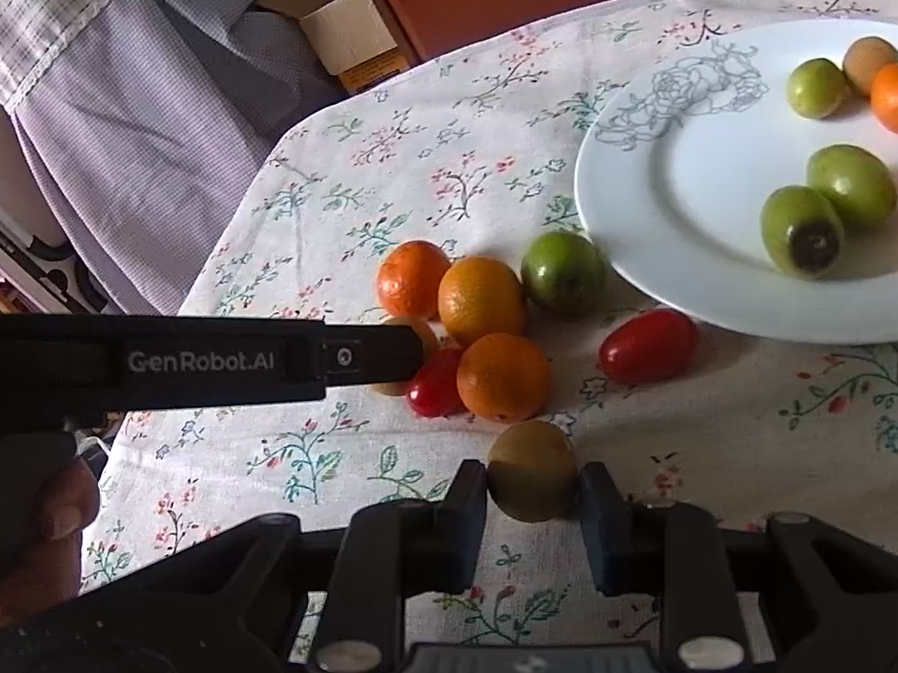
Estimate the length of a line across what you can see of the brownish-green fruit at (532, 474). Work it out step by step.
Physical span ≈ 2.4 cm
Endpoints: (532, 420), (532, 522)
Apparent span = 522 - 420 = 102 px
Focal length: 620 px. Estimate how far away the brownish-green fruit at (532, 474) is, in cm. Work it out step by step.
Distance from the camera = focal length · physical span / apparent span = 620 · 2.4 / 102 = 14.6 cm
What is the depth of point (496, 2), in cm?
37.2
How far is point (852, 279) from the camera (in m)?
0.173
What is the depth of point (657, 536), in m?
0.096
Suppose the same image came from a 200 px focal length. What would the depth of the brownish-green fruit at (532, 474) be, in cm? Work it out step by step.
Distance from the camera = focal length · physical span / apparent span = 200 · 2.4 / 102 = 4.7 cm
